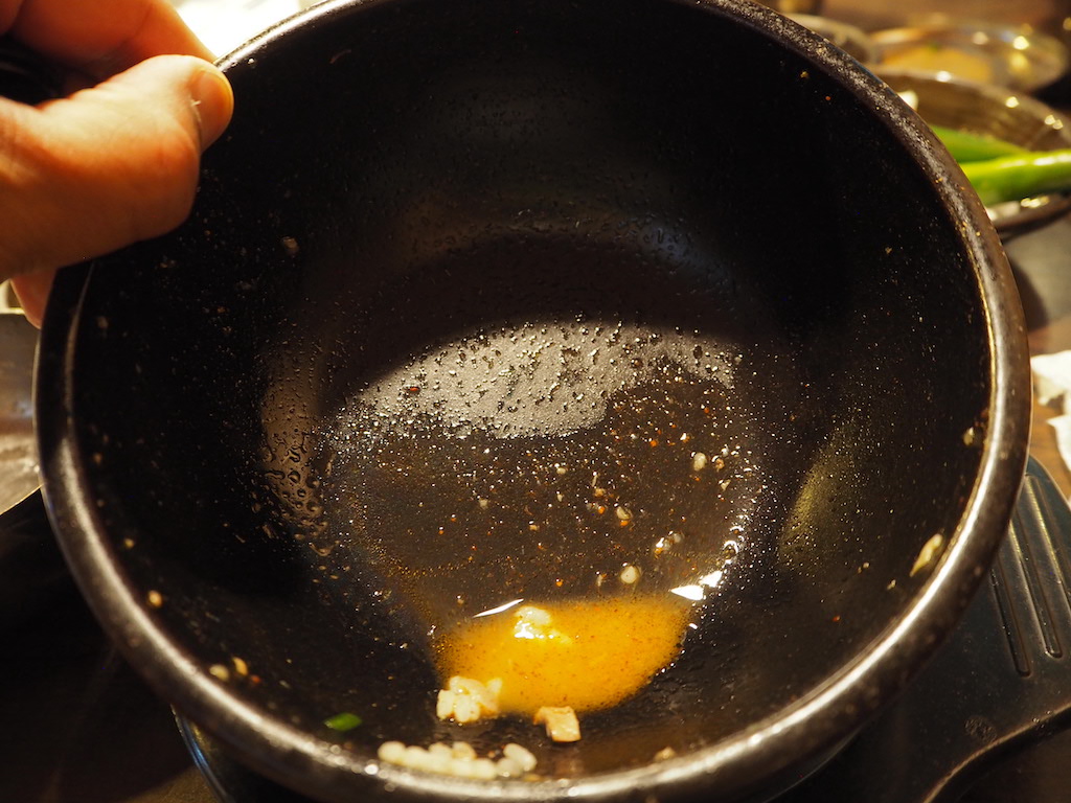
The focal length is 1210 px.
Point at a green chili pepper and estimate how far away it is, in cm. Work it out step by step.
Pixel: (975, 144)
Endpoints: (934, 133), (1026, 152)
Span in pixels = √((1026 − 934)² + (152 − 133)²) = 94 px
Actual span ≈ 2.5 cm
Distance from the camera = focal length × actual span ÷ span in pixels = 1210 × 2.5 ÷ 94 = 32.2 cm
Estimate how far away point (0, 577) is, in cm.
20.4
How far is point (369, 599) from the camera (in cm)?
20.7
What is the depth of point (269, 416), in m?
0.22
